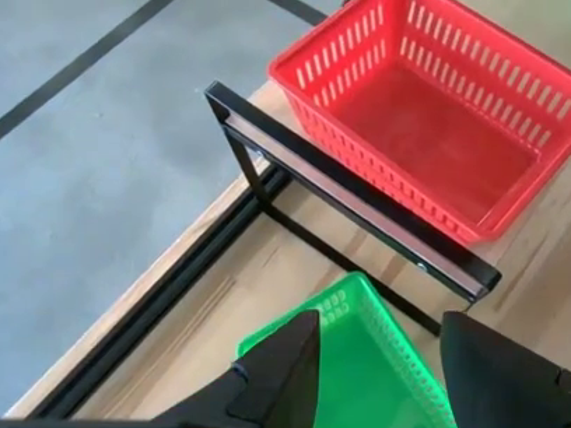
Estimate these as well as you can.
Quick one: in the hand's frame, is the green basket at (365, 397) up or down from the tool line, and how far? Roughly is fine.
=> Move 18 centimetres down.
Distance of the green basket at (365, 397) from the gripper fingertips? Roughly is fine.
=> About 28 centimetres from the green basket at (365, 397).
